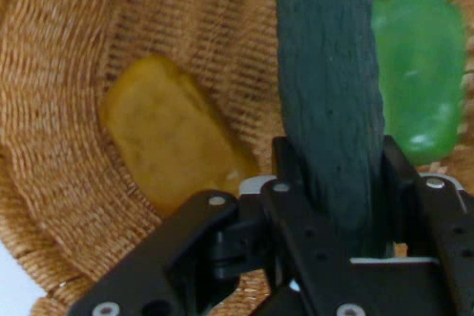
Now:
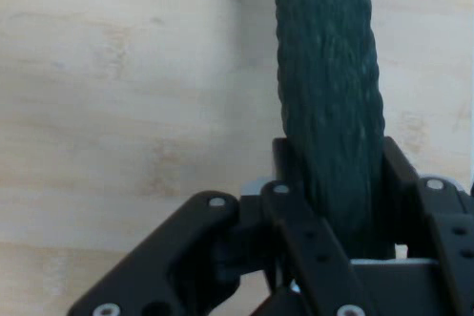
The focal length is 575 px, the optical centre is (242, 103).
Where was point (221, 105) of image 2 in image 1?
out of view
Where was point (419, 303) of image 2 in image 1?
on the gripper
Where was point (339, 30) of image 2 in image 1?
moved
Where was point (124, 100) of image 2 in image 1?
out of view
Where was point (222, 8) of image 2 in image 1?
out of view
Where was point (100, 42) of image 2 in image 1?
out of view
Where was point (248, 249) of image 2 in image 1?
moved
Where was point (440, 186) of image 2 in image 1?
on the gripper
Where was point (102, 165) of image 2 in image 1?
out of view
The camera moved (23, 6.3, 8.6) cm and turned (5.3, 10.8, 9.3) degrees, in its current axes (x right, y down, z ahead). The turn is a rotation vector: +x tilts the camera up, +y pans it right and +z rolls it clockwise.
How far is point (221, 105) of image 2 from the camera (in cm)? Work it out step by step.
Same point in image 1: out of view, so can't triangulate
Depth: about 25.5 cm
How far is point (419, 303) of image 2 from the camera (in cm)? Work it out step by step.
Same point in image 1: it moves with the camera, so can't triangulate
Depth: about 10.6 cm
